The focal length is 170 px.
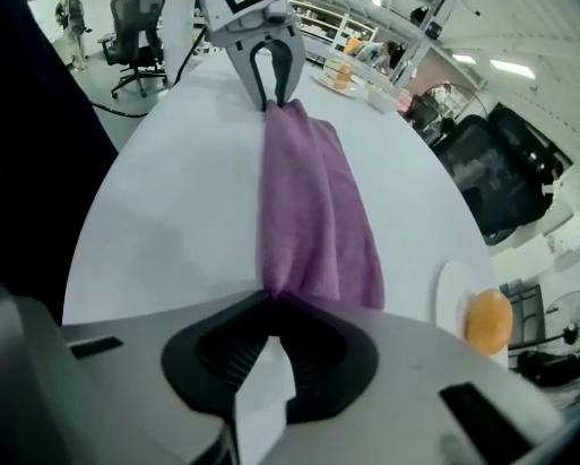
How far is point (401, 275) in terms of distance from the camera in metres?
0.17

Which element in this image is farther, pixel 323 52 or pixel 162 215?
pixel 323 52

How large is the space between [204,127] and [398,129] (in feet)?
1.60

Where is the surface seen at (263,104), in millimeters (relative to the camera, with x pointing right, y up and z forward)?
(-34, 177, 194)

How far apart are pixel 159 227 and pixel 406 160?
1.367ft

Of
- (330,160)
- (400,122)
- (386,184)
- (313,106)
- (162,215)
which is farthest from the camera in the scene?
(400,122)

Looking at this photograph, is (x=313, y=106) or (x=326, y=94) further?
(x=326, y=94)

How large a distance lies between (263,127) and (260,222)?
0.14m

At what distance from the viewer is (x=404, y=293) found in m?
0.16

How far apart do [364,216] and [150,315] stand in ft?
0.70

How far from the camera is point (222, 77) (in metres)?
0.23

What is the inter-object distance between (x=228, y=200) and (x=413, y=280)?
0.690 ft

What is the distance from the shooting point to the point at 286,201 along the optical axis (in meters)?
0.15

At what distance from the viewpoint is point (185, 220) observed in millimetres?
120

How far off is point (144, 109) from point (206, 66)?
151.5 centimetres

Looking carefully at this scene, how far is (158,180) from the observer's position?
122 mm

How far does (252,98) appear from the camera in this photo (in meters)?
0.18

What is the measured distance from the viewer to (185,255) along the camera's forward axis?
11.1 centimetres

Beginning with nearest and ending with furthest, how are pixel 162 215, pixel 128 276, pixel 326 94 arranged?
pixel 128 276 → pixel 162 215 → pixel 326 94

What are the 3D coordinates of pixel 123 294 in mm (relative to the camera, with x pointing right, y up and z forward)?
(-112, -49, 85)

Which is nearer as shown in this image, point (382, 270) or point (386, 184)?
point (382, 270)

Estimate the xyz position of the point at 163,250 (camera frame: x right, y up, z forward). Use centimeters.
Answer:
(-9.2, -1.6, 10.6)

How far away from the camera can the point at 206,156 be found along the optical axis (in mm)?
148
